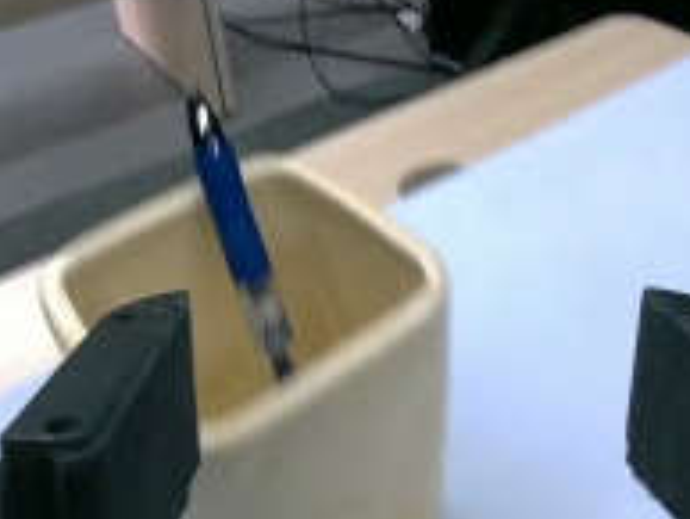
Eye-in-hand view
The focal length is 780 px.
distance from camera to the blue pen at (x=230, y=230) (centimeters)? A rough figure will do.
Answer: 23 cm
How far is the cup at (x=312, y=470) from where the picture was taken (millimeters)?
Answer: 181 mm
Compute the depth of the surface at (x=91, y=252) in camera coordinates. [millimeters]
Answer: 210 mm
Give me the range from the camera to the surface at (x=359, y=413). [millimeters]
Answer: 181 mm
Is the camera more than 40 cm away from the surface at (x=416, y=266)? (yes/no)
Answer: no
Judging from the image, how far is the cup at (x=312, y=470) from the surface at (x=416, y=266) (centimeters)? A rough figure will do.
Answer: 6 cm
